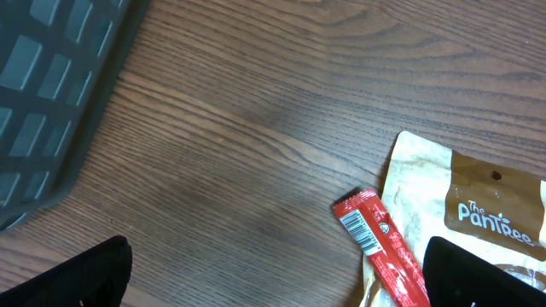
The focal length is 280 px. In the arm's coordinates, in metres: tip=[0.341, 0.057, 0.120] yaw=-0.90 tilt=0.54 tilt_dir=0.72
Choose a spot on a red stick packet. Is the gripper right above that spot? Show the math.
Red stick packet: at (361, 212)
Where the gripper would land: (277, 209)
Error right in the picture ~ 0.063 m
Error up in the picture ~ 0.000 m
Picture right, in the arm's axes = (cos(yaw), sin(yaw)) = (cos(-0.90), sin(-0.90)) = (0.622, -0.783)
Picture up, in the arm's axes = (-sin(yaw), cos(yaw)) = (0.783, 0.622)
Move = error right * picture right + error up * picture up = 0.063 * (0.622, -0.783) + 0.000 * (0.783, 0.622) = (0.039, -0.049) m
Goal = tip + move = (0.341, 0.057) + (0.039, -0.049) = (0.380, 0.008) m
Distance to move = sqrt(0.039**2 + (-0.049)**2) = 0.063 m
Lined up (within 0.02 m)? 0.063 >= 0.02, so no
